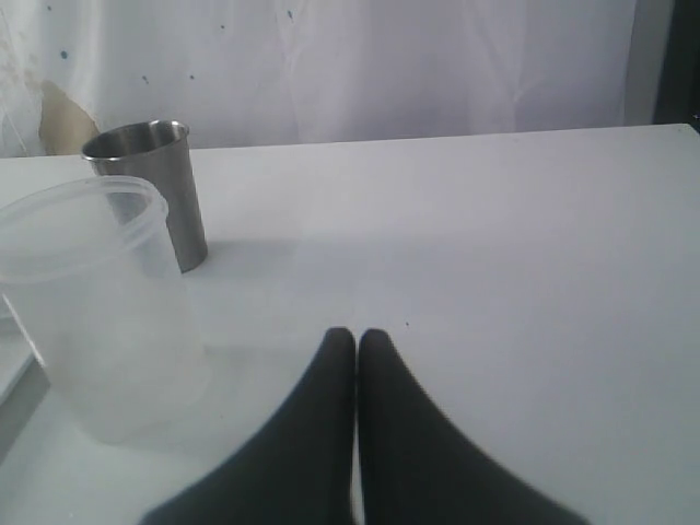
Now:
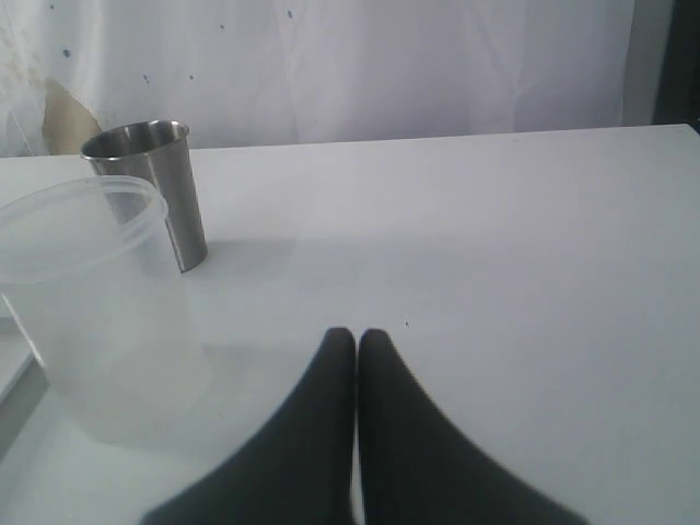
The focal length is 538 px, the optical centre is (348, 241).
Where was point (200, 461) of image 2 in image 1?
[201, 461]
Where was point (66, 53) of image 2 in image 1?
[63, 54]
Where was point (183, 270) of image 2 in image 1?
[183, 270]
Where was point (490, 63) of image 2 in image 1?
[490, 63]
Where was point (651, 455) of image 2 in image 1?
[653, 455]
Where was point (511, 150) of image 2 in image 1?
[511, 150]
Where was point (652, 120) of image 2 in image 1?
[653, 120]
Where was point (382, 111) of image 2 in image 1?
[382, 110]
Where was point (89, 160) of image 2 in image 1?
[89, 160]
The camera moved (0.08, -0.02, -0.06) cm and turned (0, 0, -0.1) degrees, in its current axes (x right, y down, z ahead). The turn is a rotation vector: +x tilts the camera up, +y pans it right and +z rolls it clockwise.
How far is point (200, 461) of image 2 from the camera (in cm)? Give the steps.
In image 1: (201, 461)
Lens distortion: small
With the camera's turn undone = (201, 461) rotated by (0, 0, 0.1) degrees = (201, 461)
Shift in x = 201 − 200 = 1 px, too small to triangulate
Estimated depth ≈ 29.9 cm
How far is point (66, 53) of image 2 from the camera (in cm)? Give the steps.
In image 1: (63, 54)
Lens distortion: small
With the camera's turn undone = (63, 54) rotated by (0, 0, 0.1) degrees = (63, 54)
Shift in x = 63 − 66 = -3 px, too small to triangulate
Estimated depth ≈ 76.1 cm
